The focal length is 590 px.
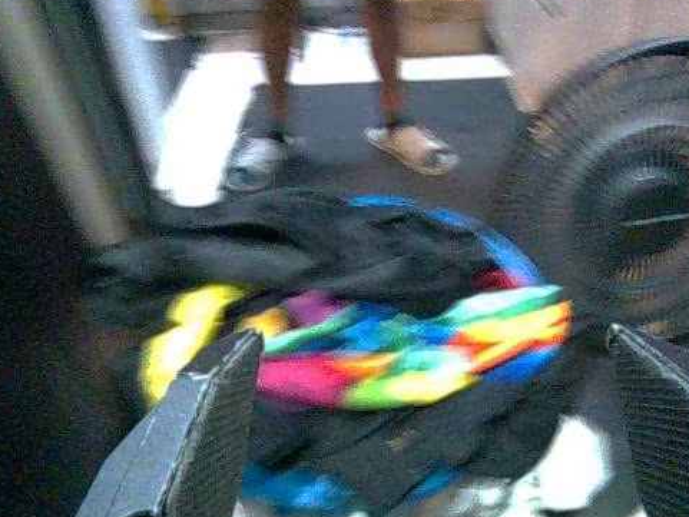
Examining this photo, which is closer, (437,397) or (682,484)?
(682,484)

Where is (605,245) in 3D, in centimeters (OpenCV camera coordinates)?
(27.5, -1.3, 61.4)

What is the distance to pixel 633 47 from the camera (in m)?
0.532

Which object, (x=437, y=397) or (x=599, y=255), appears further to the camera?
(x=599, y=255)

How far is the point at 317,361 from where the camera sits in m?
0.358

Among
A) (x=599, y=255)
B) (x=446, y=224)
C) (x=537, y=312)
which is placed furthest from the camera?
(x=599, y=255)

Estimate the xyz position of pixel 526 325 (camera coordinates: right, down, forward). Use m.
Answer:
(0.126, 0.047, 0.403)

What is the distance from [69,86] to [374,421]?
0.944 meters

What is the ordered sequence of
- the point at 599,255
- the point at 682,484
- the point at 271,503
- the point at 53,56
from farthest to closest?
the point at 53,56, the point at 599,255, the point at 271,503, the point at 682,484

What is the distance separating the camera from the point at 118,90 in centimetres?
118.1

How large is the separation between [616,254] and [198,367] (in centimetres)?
61.1

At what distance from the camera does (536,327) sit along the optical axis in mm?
401

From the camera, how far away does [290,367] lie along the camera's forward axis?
359 mm

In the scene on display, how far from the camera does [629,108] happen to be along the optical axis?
22.25 inches

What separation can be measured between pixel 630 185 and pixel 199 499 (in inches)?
23.88

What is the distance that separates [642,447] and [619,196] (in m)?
0.557

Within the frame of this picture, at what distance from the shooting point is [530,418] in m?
0.353

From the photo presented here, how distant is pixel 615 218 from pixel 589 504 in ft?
1.474

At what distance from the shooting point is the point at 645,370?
0.315ft

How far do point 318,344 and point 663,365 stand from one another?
0.280 m

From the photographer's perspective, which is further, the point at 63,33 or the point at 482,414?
the point at 63,33

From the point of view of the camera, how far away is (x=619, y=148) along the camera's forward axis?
57.9cm

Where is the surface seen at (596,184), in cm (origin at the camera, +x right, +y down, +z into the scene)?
(25.5, -7.5, 59.1)
